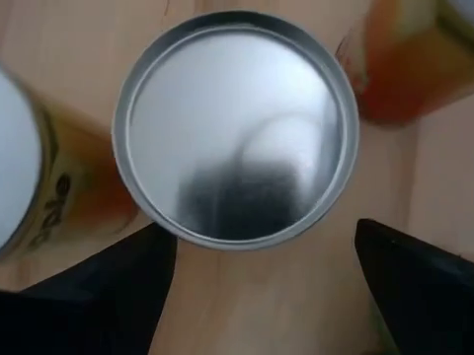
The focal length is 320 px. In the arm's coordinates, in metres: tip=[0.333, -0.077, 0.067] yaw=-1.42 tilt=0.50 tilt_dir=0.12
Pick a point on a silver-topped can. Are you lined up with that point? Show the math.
Silver-topped can: at (236, 127)
Spot straight below the gripper: (273, 236)
Error right in the picture ≈ -0.012 m
Error up in the picture ≈ 0.031 m
Picture right, in the arm's axes = (cos(yaw), sin(yaw)) = (cos(-1.42), sin(-1.42)) = (0.150, -0.989)
Picture up, in the arm's axes = (-sin(yaw), cos(yaw)) = (0.989, 0.150)
Move = error right × picture right + error up × picture up = -0.012 × (0.150, -0.989) + 0.031 × (0.989, 0.150) = (0.029, 0.017) m
Target = tip + move = (0.333, -0.077) + (0.029, 0.017) = (0.362, -0.060) m
Distance to move = √(0.029² + 0.017²) = 0.034 m
Lined up (within 0.02 m)? 0.034 ≥ 0.02, so no
